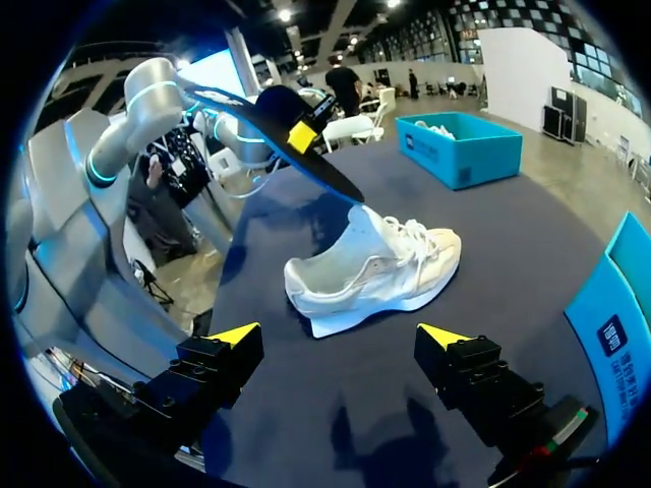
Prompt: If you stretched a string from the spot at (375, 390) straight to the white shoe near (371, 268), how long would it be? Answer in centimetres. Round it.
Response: 16 cm

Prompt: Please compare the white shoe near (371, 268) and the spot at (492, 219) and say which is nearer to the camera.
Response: The white shoe near (371, 268)

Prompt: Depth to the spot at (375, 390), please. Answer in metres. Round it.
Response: 0.23 m

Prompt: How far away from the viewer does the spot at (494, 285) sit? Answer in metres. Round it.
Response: 0.29 m

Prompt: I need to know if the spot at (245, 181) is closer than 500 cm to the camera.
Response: Yes

